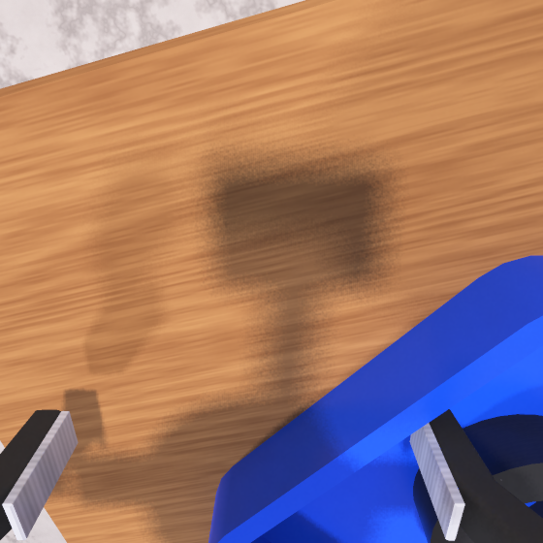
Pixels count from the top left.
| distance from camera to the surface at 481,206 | 4.4in |
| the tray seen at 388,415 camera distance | 4.3in |
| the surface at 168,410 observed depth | 5.6in |
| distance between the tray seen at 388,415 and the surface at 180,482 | 3.5in |
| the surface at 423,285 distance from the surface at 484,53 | 2.4in |
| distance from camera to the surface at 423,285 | 4.8in |
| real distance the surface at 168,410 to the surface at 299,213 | 3.2in |
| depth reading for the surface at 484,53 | 3.9in |
